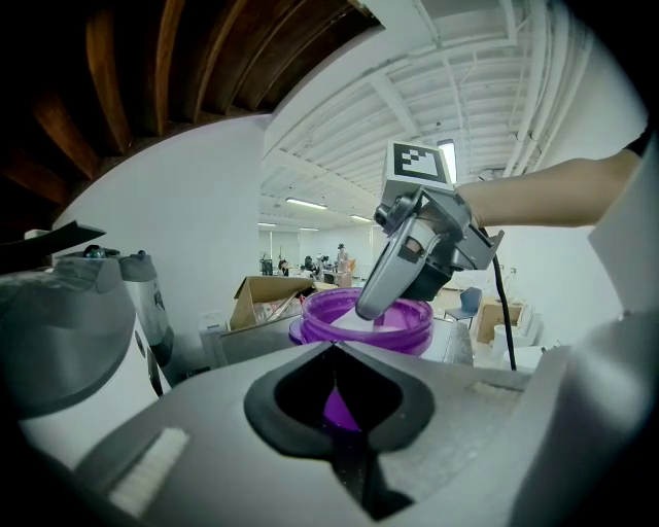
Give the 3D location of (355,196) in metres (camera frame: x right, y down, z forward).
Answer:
(0.578, -1.594, 3.398)

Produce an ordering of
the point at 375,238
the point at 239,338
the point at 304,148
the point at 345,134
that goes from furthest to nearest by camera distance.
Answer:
the point at 375,238 > the point at 304,148 > the point at 345,134 > the point at 239,338

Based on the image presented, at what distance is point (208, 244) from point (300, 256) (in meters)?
3.91

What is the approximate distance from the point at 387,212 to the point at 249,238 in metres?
1.38

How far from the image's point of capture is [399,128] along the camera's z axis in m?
1.40

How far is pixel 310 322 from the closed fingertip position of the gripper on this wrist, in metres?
0.05

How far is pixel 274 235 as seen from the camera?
4867 mm

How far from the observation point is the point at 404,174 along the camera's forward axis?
0.12m

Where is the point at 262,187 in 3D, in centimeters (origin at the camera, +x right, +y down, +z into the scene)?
(-155.3, -174.5, 314.0)

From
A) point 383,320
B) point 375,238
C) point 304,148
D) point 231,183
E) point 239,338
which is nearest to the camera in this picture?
point 383,320

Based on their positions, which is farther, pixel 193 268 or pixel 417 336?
pixel 193 268

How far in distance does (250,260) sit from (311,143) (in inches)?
69.30

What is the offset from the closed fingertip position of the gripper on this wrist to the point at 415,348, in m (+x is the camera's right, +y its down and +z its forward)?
(0.069, 0.023, 0.011)

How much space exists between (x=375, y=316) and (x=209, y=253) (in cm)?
133.6

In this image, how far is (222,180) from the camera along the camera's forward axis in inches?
40.18

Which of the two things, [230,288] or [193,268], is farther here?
[230,288]

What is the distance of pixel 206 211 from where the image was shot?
967mm

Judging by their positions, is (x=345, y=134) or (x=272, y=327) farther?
(x=345, y=134)

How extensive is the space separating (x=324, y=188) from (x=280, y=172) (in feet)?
3.64

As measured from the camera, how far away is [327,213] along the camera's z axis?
14.508 ft

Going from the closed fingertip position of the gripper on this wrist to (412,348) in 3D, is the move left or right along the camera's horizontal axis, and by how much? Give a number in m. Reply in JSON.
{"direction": "right", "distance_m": 0.065}

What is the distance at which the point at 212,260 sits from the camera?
1.06 meters

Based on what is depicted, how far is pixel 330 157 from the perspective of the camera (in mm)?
2177

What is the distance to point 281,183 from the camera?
9.827 feet

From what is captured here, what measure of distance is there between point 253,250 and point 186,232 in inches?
22.95

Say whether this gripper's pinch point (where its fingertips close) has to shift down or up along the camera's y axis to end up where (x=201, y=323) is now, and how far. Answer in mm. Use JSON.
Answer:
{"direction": "down", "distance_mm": 283}

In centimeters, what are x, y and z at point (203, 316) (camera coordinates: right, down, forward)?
(-80.4, 32.7, 79.3)
